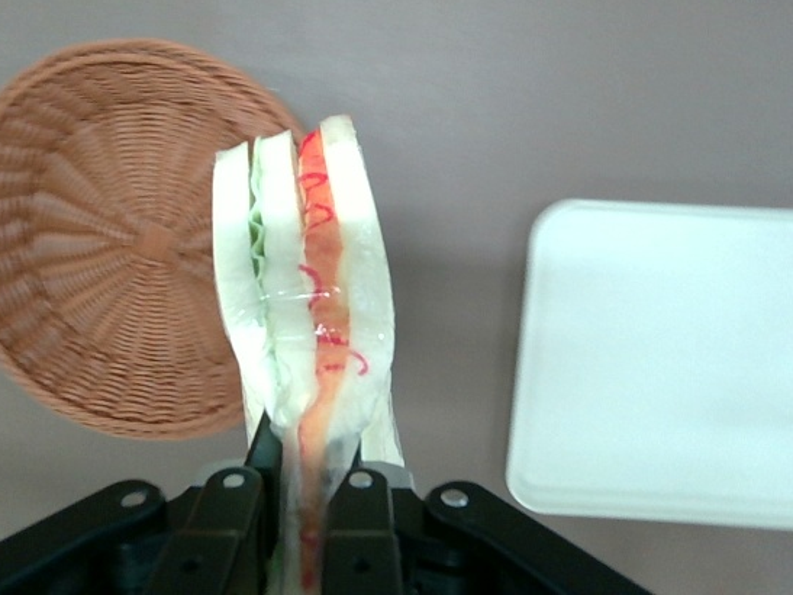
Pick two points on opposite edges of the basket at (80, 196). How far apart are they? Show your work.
True size ~ 28.5 cm
Opposite edges: (71, 418), (148, 40)
Size in pixels = sqrt((148 - 71)**2 + (418 - 40)**2) = 386 px
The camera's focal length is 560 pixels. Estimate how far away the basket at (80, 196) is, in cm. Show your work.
Depth = focal length * true size / size in pixels = 560 * 28.5 / 386 = 41.3 cm
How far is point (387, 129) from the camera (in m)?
0.436
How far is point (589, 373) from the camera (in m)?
0.461
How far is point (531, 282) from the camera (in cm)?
44.7
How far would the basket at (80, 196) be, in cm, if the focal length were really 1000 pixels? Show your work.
Depth = focal length * true size / size in pixels = 1000 * 28.5 / 386 = 73.8 cm
